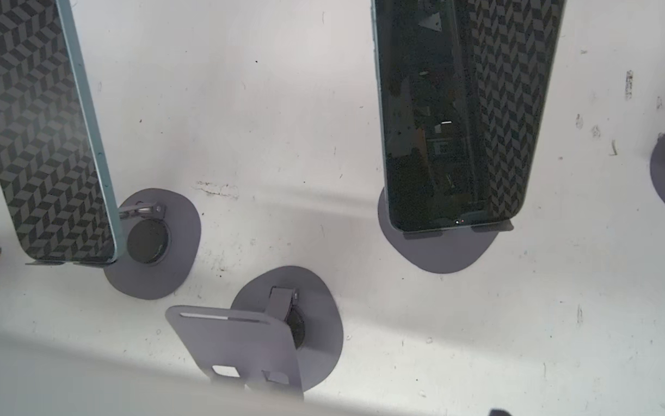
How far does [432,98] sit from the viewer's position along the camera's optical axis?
6.16 inches

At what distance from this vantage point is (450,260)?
25.1 centimetres

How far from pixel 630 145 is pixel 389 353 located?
8.29 inches

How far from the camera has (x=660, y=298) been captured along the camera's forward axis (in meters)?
0.226

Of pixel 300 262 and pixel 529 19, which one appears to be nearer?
pixel 529 19

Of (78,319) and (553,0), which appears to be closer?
(553,0)

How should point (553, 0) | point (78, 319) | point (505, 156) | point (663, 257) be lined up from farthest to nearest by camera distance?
1. point (78, 319)
2. point (663, 257)
3. point (505, 156)
4. point (553, 0)

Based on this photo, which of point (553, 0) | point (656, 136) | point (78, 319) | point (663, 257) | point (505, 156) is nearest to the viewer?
point (553, 0)

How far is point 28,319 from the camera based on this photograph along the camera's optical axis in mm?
288

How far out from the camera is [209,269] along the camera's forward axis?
0.905 feet

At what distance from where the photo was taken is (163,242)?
11.14 inches

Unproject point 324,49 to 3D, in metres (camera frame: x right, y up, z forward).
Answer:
(-0.006, 0.122, 0.312)

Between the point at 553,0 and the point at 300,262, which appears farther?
the point at 300,262

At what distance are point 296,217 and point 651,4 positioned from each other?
29.9 cm

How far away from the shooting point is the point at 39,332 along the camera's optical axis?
0.284 metres

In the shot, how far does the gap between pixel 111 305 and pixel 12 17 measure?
187 millimetres

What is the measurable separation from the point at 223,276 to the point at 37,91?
0.151 metres

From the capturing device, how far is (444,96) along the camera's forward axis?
156 millimetres

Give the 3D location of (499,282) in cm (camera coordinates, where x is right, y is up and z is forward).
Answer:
(11.1, -4.7, 24.3)

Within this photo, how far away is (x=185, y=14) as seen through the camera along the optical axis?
34.4 cm

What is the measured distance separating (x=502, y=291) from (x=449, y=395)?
72 millimetres

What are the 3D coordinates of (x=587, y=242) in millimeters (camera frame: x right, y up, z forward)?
(167, -21, 241)

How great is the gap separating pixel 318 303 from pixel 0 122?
0.209 meters
